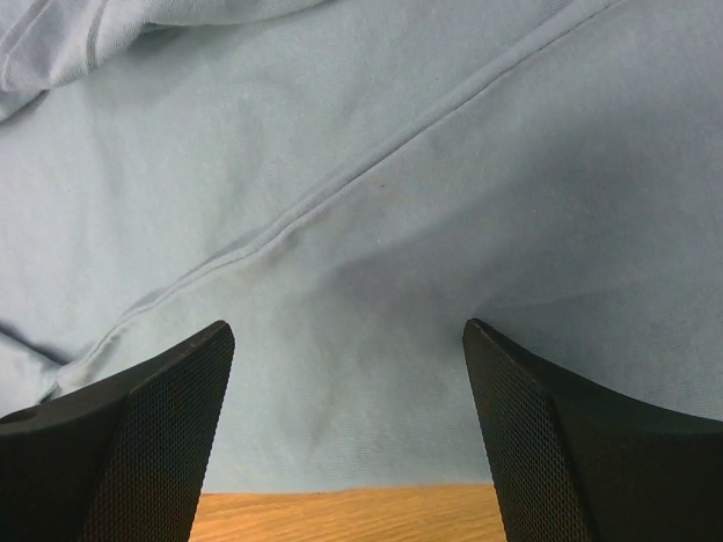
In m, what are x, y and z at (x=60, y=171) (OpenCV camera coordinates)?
(-0.153, -0.050, 0.230)

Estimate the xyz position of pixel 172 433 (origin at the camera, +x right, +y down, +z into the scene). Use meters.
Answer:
(-0.044, 0.038, 0.106)

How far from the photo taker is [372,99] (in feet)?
0.470

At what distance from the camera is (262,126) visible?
0.166 m

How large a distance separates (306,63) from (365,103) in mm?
26

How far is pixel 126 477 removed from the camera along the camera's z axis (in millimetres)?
86

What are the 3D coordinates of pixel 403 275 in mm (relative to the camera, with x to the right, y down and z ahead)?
(14, 1, 156)

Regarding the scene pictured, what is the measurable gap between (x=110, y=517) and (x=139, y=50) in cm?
17.3

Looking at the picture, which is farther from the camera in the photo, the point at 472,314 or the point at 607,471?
the point at 472,314

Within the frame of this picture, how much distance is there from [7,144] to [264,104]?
18.0 cm

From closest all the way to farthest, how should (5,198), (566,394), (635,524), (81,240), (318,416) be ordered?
(635,524) < (566,394) < (318,416) < (81,240) < (5,198)

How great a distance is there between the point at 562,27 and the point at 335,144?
0.074 metres

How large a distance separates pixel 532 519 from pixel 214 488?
0.204 metres

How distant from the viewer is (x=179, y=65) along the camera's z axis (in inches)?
6.92

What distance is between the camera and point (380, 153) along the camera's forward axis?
147 mm

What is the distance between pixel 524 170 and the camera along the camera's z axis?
0.128 m

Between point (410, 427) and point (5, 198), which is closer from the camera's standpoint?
point (410, 427)

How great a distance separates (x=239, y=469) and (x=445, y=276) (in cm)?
15.9

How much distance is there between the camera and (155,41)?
177mm

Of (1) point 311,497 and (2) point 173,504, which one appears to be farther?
(1) point 311,497

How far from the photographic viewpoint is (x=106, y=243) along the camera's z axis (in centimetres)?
23.0

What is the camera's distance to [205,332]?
137 millimetres

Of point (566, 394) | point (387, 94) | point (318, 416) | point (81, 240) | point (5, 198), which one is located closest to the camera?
point (566, 394)
